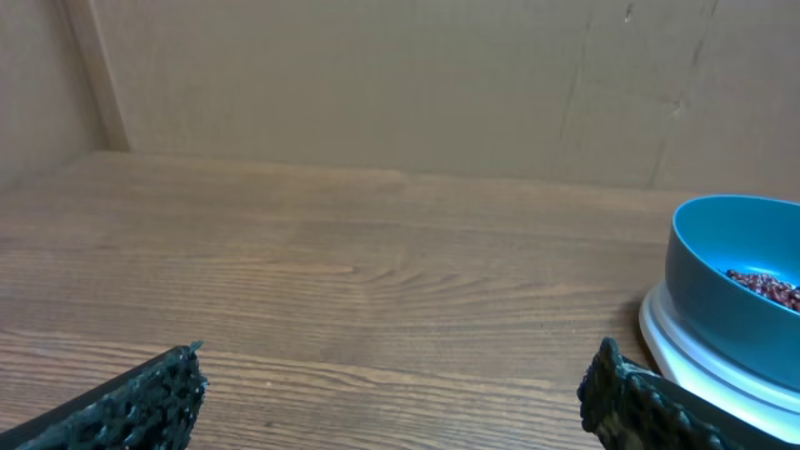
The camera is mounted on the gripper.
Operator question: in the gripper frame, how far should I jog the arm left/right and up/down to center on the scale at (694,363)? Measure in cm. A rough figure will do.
It's 20 centimetres right and 13 centimetres down in the gripper's frame.

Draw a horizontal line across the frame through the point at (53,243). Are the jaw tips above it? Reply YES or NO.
NO.

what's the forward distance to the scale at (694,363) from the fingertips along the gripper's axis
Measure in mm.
Around 136 millimetres forward.

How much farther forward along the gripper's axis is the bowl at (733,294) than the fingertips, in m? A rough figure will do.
Around 0.12 metres forward.

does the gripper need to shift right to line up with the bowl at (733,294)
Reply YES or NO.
YES

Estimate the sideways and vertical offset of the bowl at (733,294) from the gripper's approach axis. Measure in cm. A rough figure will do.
In the end effector's frame, pointing the fingers straight at the bowl at (733,294) calls for a shift of 19 centimetres right and 7 centimetres down.

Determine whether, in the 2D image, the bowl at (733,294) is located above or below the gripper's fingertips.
In the 2D image, the bowl at (733,294) is above the gripper's fingertips.

